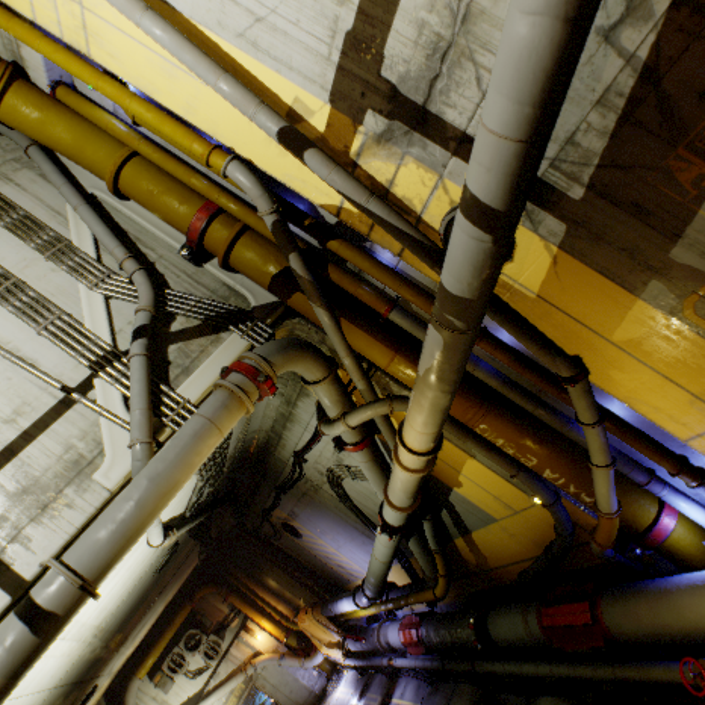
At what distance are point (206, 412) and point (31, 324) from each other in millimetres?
2753

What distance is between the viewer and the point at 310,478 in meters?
12.9

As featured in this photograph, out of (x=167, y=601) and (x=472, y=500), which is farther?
(x=167, y=601)

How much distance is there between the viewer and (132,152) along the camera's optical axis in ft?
24.1

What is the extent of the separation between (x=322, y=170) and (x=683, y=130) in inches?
127

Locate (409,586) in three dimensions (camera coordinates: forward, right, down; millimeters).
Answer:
(13132, 1472, 5997)

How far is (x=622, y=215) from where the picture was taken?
4.29 metres

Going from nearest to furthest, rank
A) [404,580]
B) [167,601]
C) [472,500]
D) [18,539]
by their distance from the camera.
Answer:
[18,539] < [472,500] < [404,580] < [167,601]

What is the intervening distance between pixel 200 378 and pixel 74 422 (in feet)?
5.22

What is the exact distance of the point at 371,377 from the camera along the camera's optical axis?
812cm

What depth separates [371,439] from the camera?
859 centimetres

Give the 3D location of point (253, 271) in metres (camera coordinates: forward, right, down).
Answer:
(7.35, -1.52, -1.26)

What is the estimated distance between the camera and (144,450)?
19.6 ft

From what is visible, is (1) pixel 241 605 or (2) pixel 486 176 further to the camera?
(1) pixel 241 605

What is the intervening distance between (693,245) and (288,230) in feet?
14.6

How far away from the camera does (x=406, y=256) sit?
5932 mm

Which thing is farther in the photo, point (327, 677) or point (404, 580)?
point (327, 677)

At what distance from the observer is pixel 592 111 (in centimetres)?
381

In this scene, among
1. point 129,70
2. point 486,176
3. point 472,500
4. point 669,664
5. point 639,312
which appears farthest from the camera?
point 472,500

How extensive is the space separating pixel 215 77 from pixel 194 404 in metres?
4.05

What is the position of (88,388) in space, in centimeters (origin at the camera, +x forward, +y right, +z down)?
(650, -349, 44)

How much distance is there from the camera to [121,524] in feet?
17.6

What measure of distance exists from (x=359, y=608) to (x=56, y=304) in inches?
450
